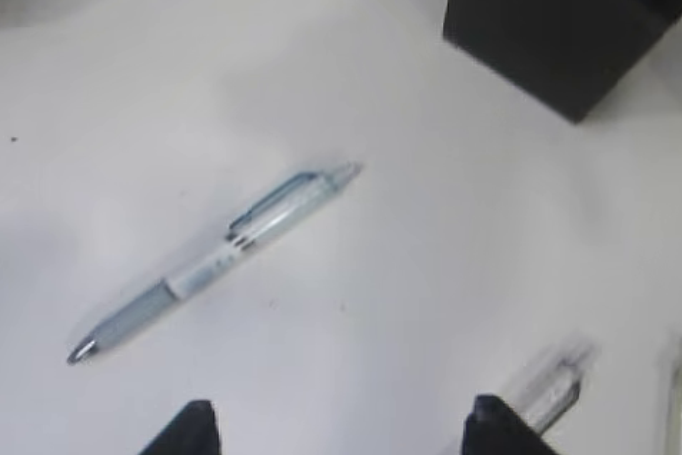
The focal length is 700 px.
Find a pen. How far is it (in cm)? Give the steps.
Position in the image: (306, 191)
Edges: (69, 363), (344, 164)
Span in the image = √((344 − 69)² + (363 − 164)²) = 339 px
Physical span ≈ 14.8 cm
Distance from the camera = focal length × physical span / span in the image = 700 × 14.8 / 339 = 30.6 cm
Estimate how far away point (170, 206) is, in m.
0.312
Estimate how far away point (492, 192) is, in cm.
30.0
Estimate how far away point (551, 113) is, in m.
0.302
